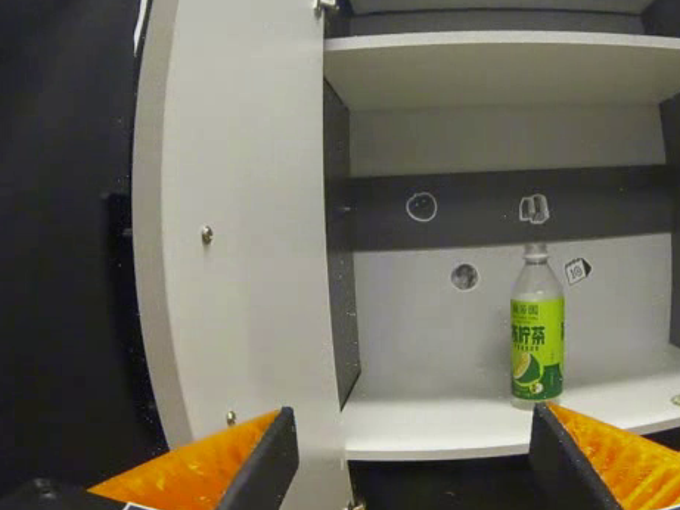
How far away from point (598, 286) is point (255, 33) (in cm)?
59.3

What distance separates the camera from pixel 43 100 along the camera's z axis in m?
0.754

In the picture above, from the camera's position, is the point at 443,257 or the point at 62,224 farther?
the point at 62,224

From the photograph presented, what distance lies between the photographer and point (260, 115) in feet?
0.816

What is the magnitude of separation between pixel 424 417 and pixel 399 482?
216 mm

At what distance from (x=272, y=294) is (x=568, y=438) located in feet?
0.609

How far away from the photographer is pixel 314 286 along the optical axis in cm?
35.7

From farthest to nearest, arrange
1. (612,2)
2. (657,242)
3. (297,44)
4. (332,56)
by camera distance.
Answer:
(657,242)
(612,2)
(332,56)
(297,44)

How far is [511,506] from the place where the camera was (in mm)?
516

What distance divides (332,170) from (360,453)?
13.31 inches

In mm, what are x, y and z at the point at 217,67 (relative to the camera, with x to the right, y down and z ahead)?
(-58, -93, 192)

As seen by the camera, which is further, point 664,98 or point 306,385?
point 664,98

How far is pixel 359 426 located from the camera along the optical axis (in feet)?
1.567

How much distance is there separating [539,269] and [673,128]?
0.351 m

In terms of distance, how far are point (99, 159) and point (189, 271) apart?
911 millimetres

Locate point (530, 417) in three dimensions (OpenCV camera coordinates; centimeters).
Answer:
(19.7, 20.7, 45.4)

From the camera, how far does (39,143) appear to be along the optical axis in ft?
2.495

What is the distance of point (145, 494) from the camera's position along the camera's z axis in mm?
99

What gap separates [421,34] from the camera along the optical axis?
1.275ft

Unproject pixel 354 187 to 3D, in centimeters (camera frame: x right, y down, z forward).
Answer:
(2.0, -10.5, 64.5)

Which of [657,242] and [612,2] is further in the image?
[657,242]

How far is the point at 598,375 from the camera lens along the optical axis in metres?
0.547

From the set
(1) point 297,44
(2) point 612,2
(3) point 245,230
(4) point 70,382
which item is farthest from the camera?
(4) point 70,382
